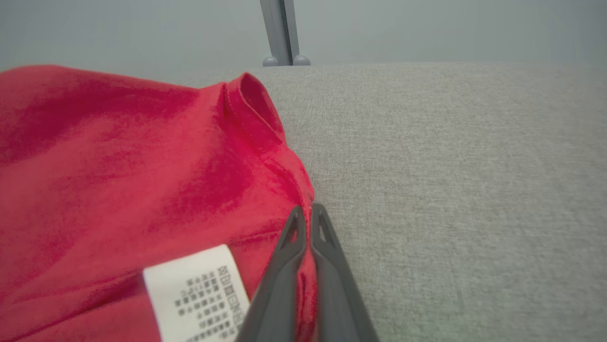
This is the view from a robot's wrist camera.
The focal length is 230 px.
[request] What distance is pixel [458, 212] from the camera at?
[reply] approx. 0.111 m
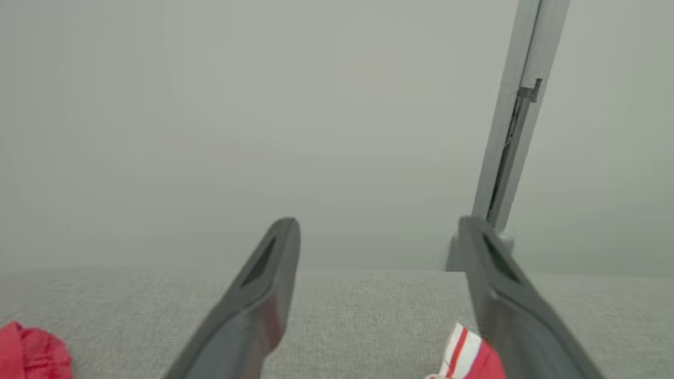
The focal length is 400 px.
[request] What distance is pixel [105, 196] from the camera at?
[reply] approx. 0.669 m
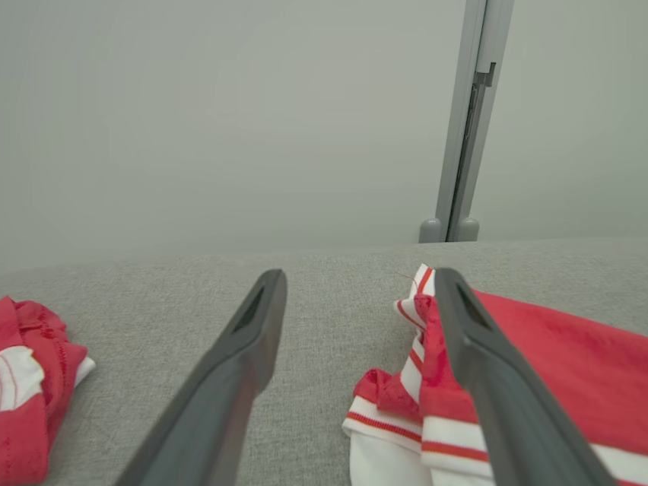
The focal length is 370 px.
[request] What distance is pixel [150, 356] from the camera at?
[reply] approx. 0.231 m
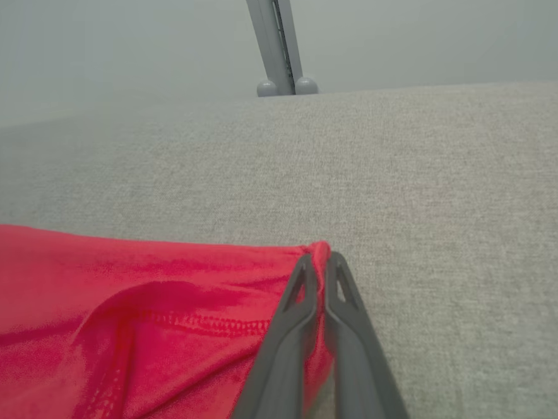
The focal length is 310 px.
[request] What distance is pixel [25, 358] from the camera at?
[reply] approx. 0.123 m
